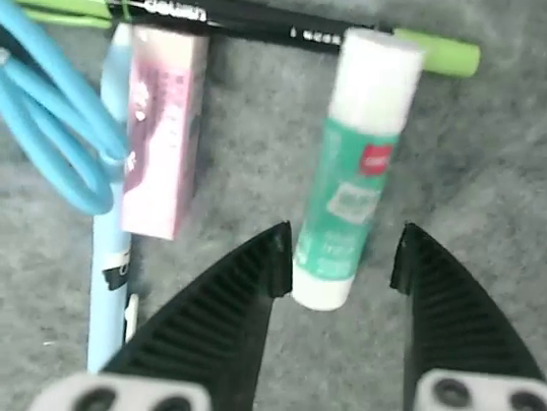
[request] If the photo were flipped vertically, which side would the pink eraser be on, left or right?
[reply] left
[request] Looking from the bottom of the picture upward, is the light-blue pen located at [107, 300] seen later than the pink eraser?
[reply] no
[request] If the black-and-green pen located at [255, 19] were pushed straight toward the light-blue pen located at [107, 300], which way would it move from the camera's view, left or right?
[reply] left
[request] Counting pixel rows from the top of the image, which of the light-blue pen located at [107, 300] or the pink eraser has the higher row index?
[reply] the light-blue pen
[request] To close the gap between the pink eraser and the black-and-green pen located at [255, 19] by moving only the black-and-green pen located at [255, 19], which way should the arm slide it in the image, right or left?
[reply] left
